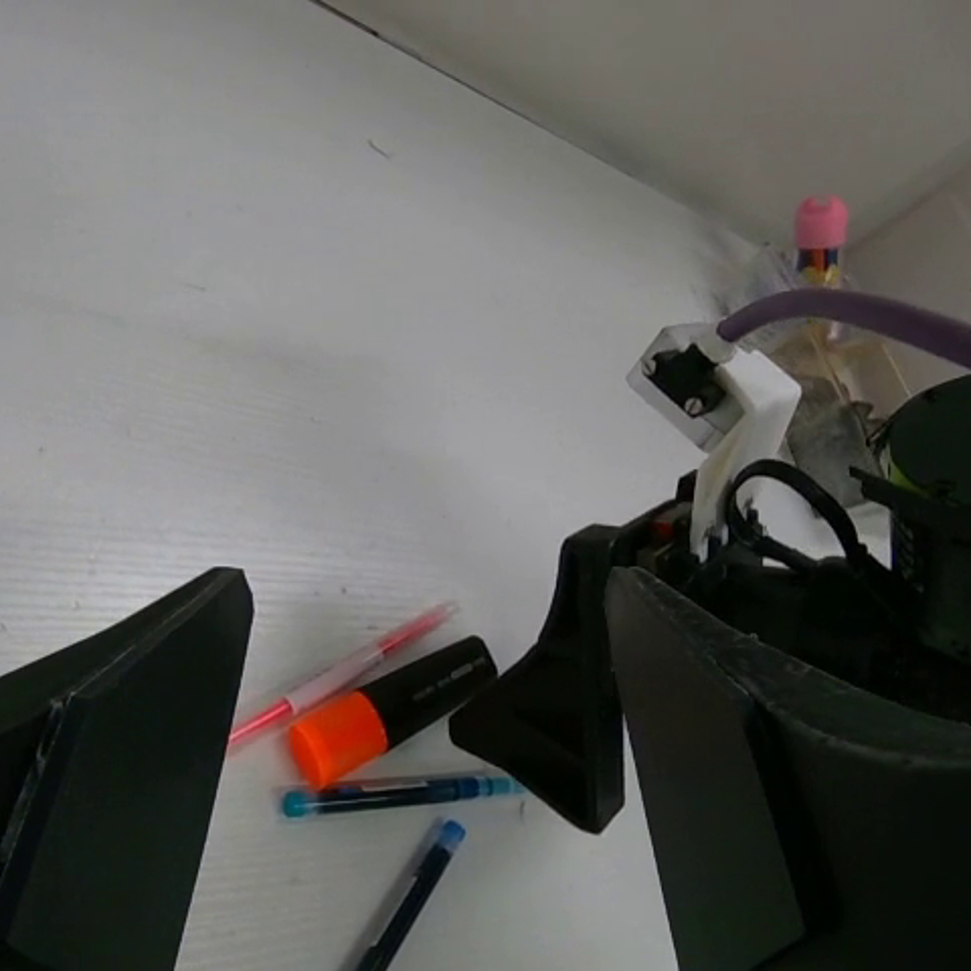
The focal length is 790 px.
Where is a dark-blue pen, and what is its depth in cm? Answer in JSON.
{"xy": [395, 935], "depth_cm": 28.3}
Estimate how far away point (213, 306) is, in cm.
36.5
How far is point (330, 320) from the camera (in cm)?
40.5
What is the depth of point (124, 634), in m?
0.106
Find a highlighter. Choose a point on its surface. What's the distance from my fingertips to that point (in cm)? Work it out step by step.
Where the fingertips would meet: at (425, 583), depth ≈ 14.9 cm
Highlighter: at (373, 719), depth ≈ 30.5 cm
Forward = object depth - fingertip depth = 30.5 - 14.9 = 15.6 cm
Right of the fingertips ≈ -2.6 cm
Down from the fingertips ≈ 7.0 cm
Straight-line distance = sqrt(forward^2 + right^2 + down^2) = sqrt(15.6^2 + (-2.6)^2 + 7.0^2) = 17.3 cm
